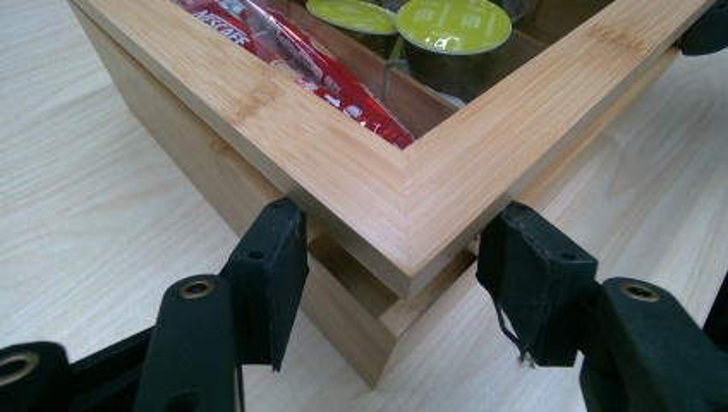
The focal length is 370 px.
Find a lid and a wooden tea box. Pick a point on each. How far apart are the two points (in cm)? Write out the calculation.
Lid: pixel (454, 28), depth ≈ 16.7 cm
Wooden tea box: pixel (400, 205), depth ≈ 7.9 cm
Difference in the image plane ≈ 8.6 cm
Depth difference = 16.7 - 7.9 = 8.8 cm
Total distance = sqrt(difference in the image plane^2 + depth difference^2) = sqrt(8.6^2 + 8.8^2) = 12.3 cm
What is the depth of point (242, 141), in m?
0.093
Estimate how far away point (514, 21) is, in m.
0.216
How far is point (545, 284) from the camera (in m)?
0.069
